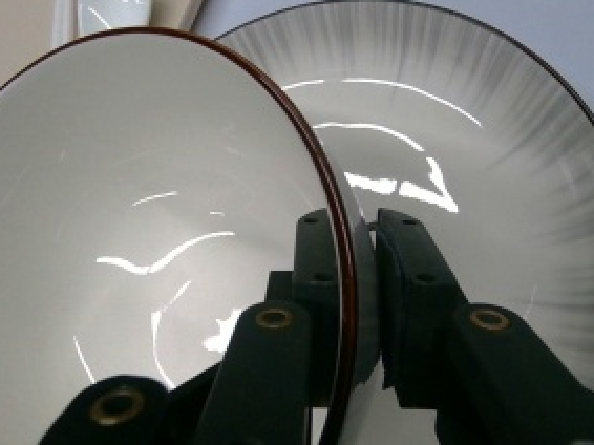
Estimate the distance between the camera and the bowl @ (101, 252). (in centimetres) About 17.8 centimetres.
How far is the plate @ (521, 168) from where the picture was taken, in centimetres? About 14.0 centimetres.
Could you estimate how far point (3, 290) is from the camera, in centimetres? About 17.0 centimetres.
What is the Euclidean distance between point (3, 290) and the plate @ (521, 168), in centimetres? About 18.5 centimetres.
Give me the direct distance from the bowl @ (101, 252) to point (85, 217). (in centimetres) About 1.5 centimetres.
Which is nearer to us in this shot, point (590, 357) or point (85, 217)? Point (590, 357).
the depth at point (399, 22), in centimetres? About 15.6 centimetres.
